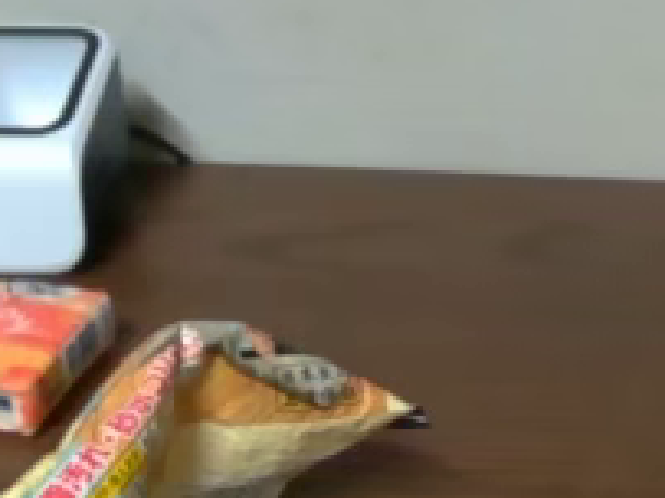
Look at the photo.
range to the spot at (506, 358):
438 mm.
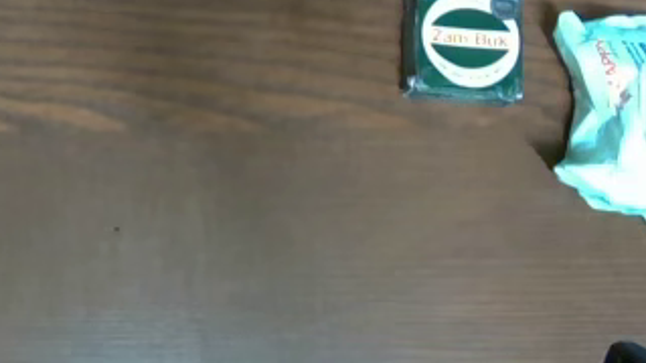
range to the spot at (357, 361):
363 mm.
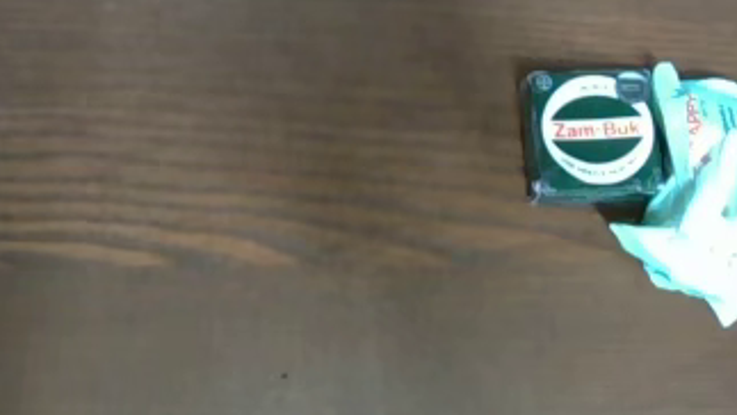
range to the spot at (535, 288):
363 mm.
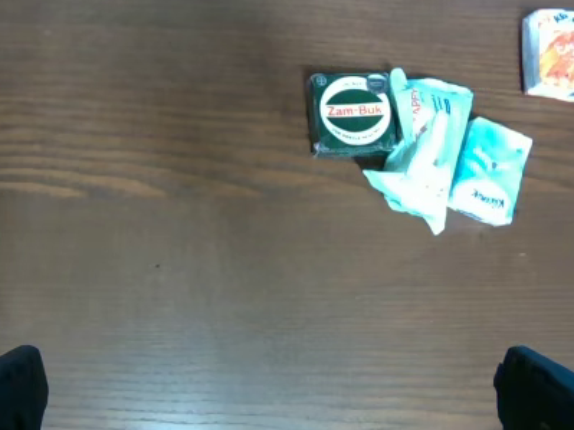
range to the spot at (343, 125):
361 mm.
